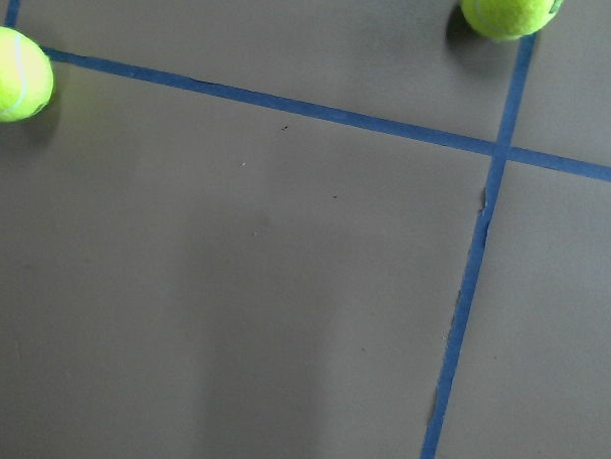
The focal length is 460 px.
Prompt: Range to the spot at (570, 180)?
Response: roughly 33.3 cm

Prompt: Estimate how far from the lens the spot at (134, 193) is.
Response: roughly 36.4 cm

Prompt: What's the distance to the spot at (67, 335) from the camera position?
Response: roughly 36.8 cm

